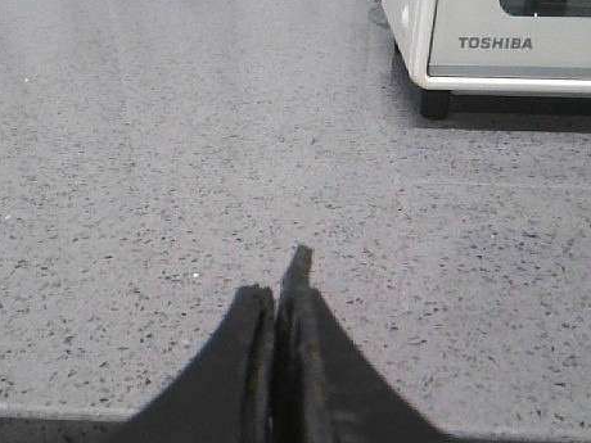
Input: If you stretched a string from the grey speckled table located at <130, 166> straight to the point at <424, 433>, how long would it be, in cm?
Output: 28.5
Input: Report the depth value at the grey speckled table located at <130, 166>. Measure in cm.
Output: 33.3
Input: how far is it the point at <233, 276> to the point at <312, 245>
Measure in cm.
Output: 3.9
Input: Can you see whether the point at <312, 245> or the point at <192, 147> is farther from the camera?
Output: point at <192, 147>
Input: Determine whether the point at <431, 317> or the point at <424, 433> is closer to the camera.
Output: point at <424, 433>
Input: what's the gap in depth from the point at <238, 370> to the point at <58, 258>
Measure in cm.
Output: 17.2
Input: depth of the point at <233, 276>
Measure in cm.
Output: 24.9
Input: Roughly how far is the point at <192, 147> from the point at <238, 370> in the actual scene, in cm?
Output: 28.1
